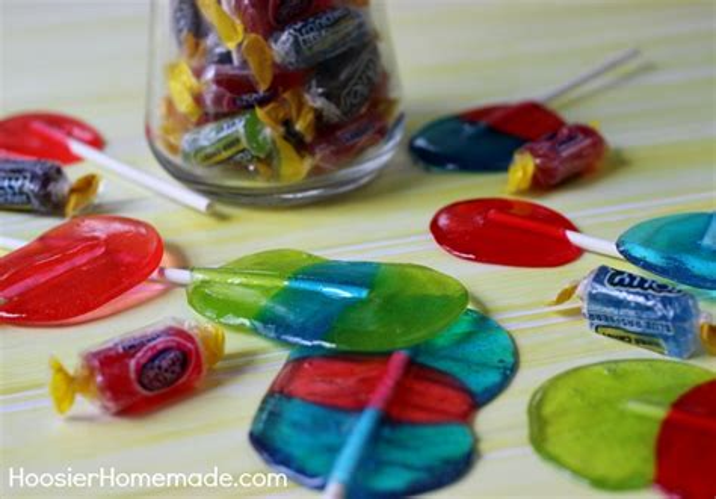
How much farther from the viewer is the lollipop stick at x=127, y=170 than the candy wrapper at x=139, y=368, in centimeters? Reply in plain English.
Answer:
The lollipop stick at x=127, y=170 is farther by 12.0 centimeters.
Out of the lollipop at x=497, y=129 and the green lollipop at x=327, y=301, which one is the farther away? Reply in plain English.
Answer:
My answer is the lollipop.
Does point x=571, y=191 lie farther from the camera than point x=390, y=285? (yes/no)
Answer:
yes
